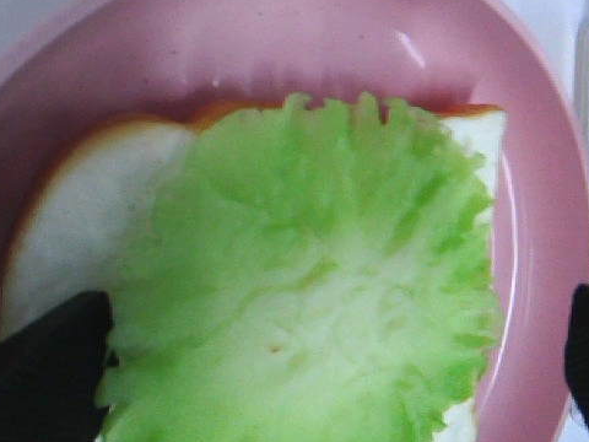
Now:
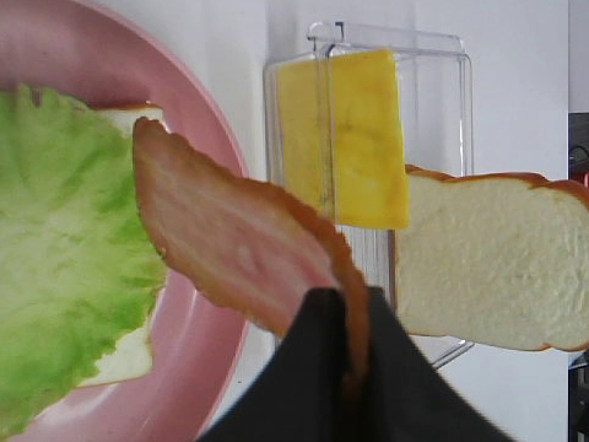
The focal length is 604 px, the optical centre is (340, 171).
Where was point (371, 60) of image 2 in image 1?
out of view
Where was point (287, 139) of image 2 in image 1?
out of view
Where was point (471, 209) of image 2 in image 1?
out of view
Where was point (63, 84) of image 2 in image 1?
[378, 76]
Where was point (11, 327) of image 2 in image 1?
[342, 407]
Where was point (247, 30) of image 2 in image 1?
out of view
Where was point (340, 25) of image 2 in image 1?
out of view
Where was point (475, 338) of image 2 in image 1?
out of view
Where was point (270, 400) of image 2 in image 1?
on the gripper
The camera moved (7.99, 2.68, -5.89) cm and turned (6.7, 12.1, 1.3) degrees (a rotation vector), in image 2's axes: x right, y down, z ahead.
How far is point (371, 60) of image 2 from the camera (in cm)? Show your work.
Match in image 1: out of view, so can't triangulate
Estimated depth ≈ 26.5 cm
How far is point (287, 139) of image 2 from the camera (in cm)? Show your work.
Match in image 1: out of view, so can't triangulate
Estimated depth ≈ 30.8 cm
